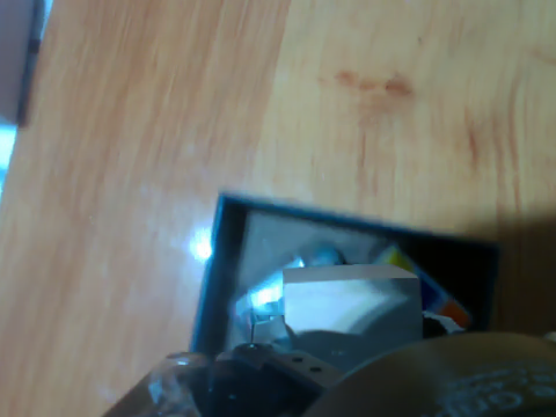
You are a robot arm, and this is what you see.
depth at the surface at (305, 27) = 36.0 cm
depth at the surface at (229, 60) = 35.9 cm
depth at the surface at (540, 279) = 34.0 cm
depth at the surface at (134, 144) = 35.5 cm
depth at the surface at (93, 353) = 34.1 cm
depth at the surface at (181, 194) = 35.1 cm
